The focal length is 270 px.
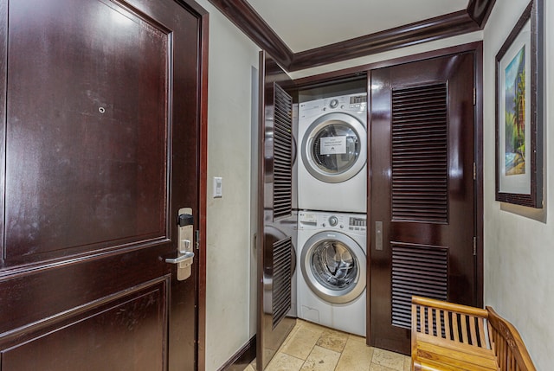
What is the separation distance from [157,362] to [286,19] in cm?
205

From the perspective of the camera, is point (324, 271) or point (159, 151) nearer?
point (159, 151)

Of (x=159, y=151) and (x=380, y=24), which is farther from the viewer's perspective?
(x=380, y=24)

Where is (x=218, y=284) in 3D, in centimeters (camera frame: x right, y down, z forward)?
(-34, 57, 157)

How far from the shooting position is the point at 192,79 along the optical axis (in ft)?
4.42

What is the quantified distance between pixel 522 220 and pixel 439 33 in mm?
1378

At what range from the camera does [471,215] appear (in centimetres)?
175

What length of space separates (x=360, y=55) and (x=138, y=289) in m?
2.09

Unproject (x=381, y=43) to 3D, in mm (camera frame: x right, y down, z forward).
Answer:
(756, -1029, 1972)

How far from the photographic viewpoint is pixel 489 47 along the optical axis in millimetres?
1577

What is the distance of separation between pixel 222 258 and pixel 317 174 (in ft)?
3.59

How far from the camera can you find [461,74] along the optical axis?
1.79 m

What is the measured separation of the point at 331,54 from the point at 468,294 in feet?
6.44

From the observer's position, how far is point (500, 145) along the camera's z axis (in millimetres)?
1319

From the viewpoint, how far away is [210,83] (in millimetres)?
1480

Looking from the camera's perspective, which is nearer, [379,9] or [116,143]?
[116,143]

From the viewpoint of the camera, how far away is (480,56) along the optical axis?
1724 millimetres

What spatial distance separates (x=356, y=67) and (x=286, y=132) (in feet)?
2.46

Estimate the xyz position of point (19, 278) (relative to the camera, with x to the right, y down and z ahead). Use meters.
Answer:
(-0.73, 0.27, 0.78)

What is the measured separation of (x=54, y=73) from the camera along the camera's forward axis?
33.4 inches

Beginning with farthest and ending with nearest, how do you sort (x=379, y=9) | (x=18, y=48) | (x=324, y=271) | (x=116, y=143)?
(x=324, y=271), (x=379, y=9), (x=116, y=143), (x=18, y=48)

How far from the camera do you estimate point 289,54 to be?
2.24 meters

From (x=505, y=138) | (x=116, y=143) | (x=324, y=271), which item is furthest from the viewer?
(x=324, y=271)
